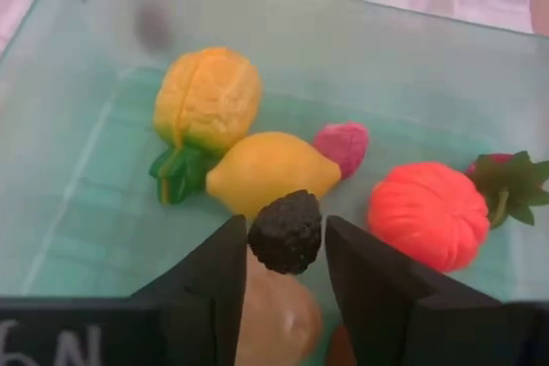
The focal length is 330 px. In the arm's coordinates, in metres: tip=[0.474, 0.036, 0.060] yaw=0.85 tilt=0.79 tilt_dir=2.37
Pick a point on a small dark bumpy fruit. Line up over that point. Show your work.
Small dark bumpy fruit: pixel (285, 232)
Spot straight below the gripper: (281, 236)
Offset right in the image ≈ 0.000 m
Offset up in the image ≈ 0.000 m
Image right, in the arm's axes = (cos(yaw), sin(yaw)) = (cos(0.85), sin(0.85)) = (0.660, 0.751)
Image up, in the arm's axes = (-sin(yaw), cos(yaw)) = (-0.751, 0.660)
Move = offset right × image right + offset up × image up = 0.000 × (0.660, 0.751) + 0.000 × (-0.751, 0.660) = (0.000, 0.000) m
Target = tip + move = (0.474, 0.036) + (0.000, 0.000) = (0.474, 0.036) m
Distance to move = √(0.000² + 0.000²) = 0.000 m
Lined up before moving (within 0.02 m)? 0.000 < 0.02, so yes
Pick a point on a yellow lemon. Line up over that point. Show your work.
Yellow lemon: pixel (272, 173)
Spot straight below the gripper: (281, 236)
Offset right in the image ≈ 0.002 m
Offset up in the image ≈ 0.035 m
Image right, in the arm's axes = (cos(yaw), sin(yaw)) = (cos(0.85), sin(0.85)) = (0.660, 0.751)
Image up, in the arm's axes = (-sin(yaw), cos(yaw)) = (-0.751, 0.660)
Move = offset right × image right + offset up × image up = 0.002 × (0.660, 0.751) + 0.035 × (-0.751, 0.660) = (-0.025, 0.025) m
Target = tip + move = (0.474, 0.036) + (-0.025, 0.025) = (0.449, 0.061) m
Distance to move = √((-0.025)² + 0.025²) = 0.035 m
Lined up before moving (within 0.02 m)? 0.035 ≥ 0.02, so no
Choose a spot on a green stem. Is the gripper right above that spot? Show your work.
Green stem: pixel (501, 207)
Spot straight below the gripper: (281, 236)
Offset right in the image ≈ 0.109 m
Offset up in the image ≈ 0.024 m
Image right, in the arm's axes = (cos(yaw), sin(yaw)) = (cos(0.85), sin(0.85)) = (0.660, 0.751)
Image up, in the arm's axes = (-sin(yaw), cos(yaw)) = (-0.751, 0.660)
Move = offset right × image right + offset up × image up = 0.109 × (0.660, 0.751) + 0.024 × (-0.751, 0.660) = (0.054, 0.098) m
Target = tip + move = (0.474, 0.036) + (0.054, 0.098) = (0.528, 0.134) m
Distance to move = √(0.054² + 0.098²) = 0.112 m
Lined up (within 0.02 m)? 0.112 ≥ 0.02, so no
